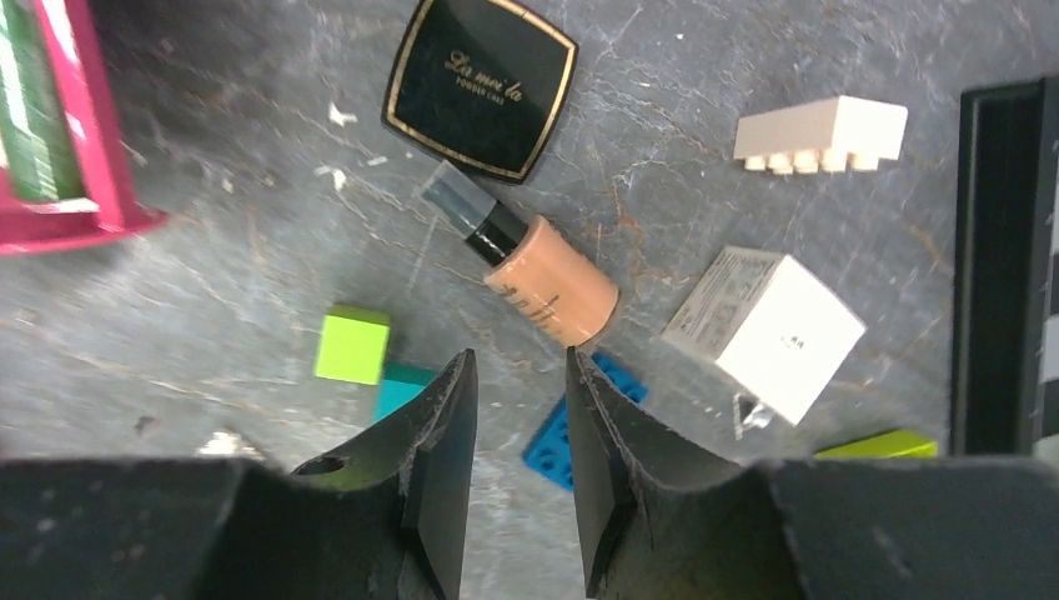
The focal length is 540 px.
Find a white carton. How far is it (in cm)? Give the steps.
Location: (762, 324)
Edges: (702, 279), (834, 374)
Apparent size = sqrt((834 - 702)**2 + (374 - 279)**2) = 163 px
True size ~ 7.1 cm
Distance from the camera = focal length * true size / apparent size = 540 * 7.1 / 163 = 23.5 cm
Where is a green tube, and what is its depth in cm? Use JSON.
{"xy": [34, 134], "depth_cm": 13.2}
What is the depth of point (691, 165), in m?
0.258
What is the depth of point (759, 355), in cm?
22.9
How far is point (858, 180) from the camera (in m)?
0.282
